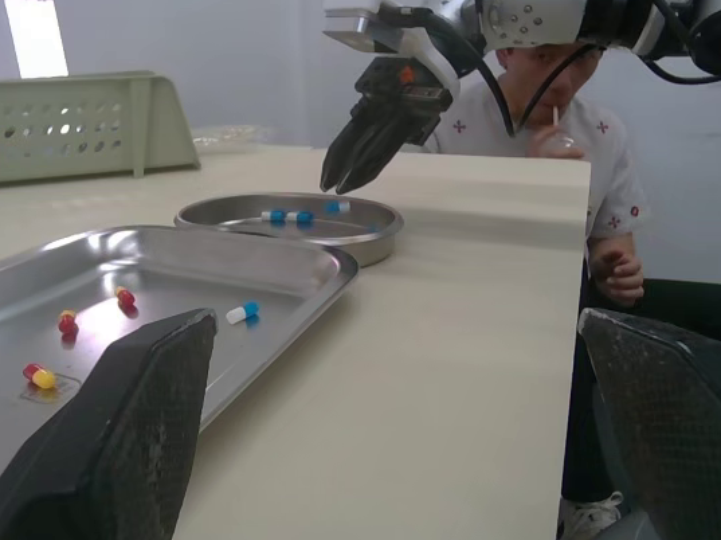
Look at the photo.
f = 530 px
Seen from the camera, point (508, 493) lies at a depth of 16.8 centimeters.
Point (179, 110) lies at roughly 62.5 centimeters from the camera.
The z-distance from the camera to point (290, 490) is 16.9 centimeters.
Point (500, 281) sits 32.9 centimeters from the camera.
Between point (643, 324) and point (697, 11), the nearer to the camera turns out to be point (643, 324).
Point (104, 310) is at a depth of 29.7 centimeters.
